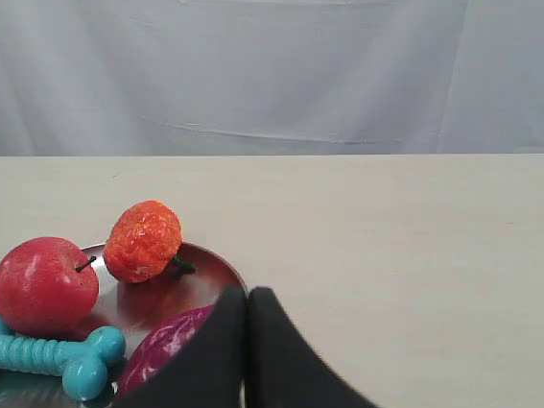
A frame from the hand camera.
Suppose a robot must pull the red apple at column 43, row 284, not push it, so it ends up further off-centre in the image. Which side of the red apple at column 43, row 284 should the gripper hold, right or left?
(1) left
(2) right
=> (1) left
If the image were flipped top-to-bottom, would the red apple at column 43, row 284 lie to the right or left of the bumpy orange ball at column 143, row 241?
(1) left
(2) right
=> (1) left
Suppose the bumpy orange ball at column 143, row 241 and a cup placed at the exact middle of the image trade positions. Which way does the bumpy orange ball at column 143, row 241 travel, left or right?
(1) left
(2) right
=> (2) right
